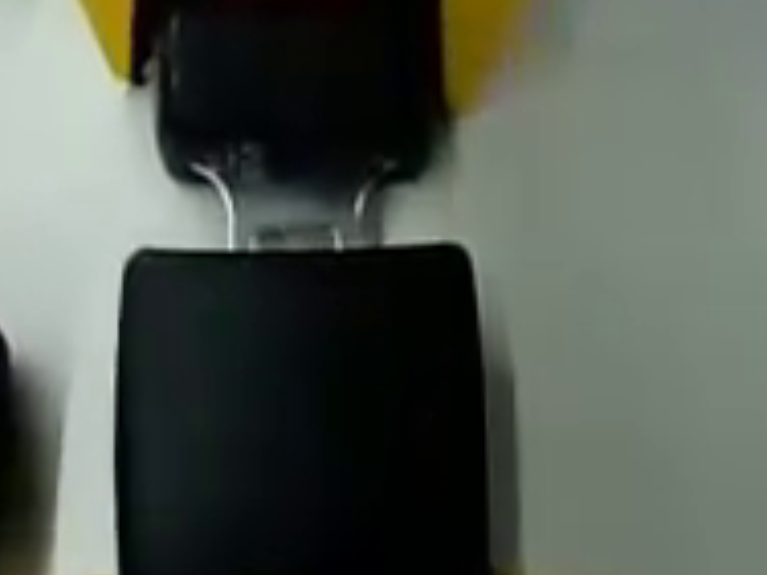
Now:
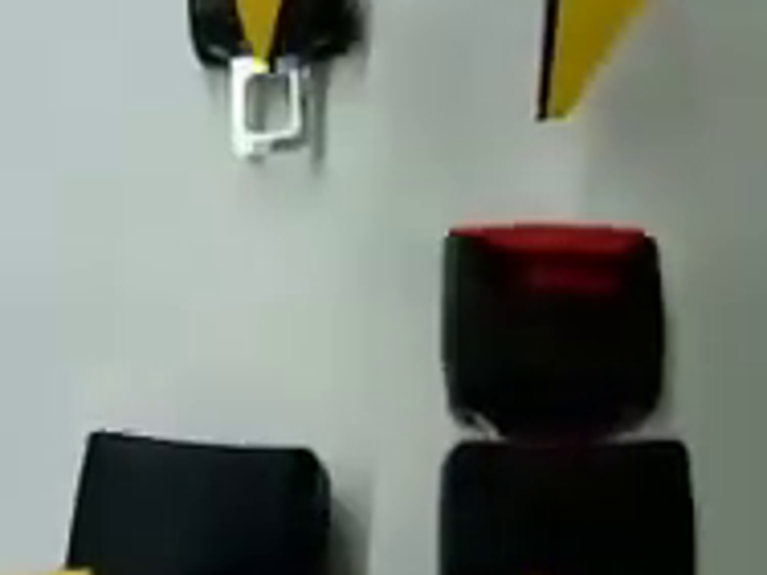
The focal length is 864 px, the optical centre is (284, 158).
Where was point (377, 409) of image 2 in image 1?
[61, 303]
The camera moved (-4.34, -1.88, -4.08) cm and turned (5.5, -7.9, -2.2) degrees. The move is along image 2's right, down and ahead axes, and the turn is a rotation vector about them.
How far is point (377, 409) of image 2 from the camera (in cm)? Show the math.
In image 1: (61, 303)
Lens distortion: too large to triangulate
Depth ≈ 19.8 cm
